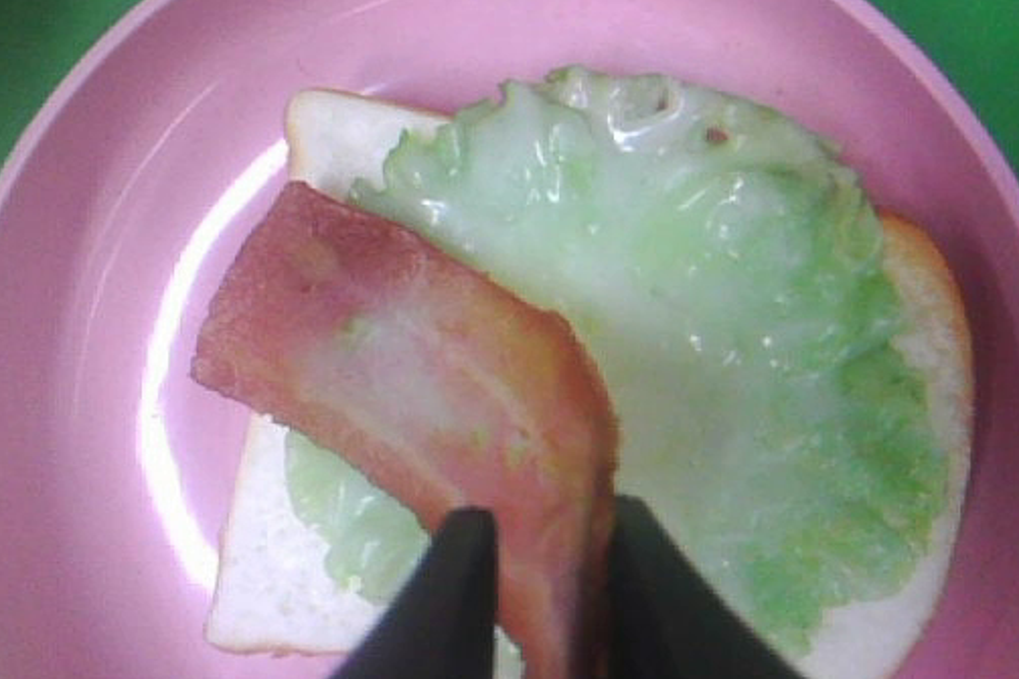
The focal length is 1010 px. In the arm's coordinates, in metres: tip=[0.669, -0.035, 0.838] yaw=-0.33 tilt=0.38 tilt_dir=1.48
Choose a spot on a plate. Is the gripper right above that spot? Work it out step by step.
Plate: at (84, 463)
Where the gripper would land: (529, 577)
Error right in the picture ~ -0.096 m
Error up in the picture ~ 0.001 m
Picture right, in the arm's axes = (cos(yaw), sin(yaw)) = (cos(-0.33), sin(-0.33)) = (0.946, -0.324)
Picture up, in the arm's axes = (-sin(yaw), cos(yaw)) = (0.324, 0.946)
Move = error right * picture right + error up * picture up = -0.096 * (0.946, -0.324) + 0.001 * (0.324, 0.946) = (-0.090, 0.032) m
Goal = tip + move = (0.669, -0.035) + (-0.090, 0.032) = (0.579, -0.003) m
Length of the move = sqrt((-0.090)**2 + 0.032**2) = 0.096 m
Lined up (within 0.02 m)? 0.096 >= 0.02, so no
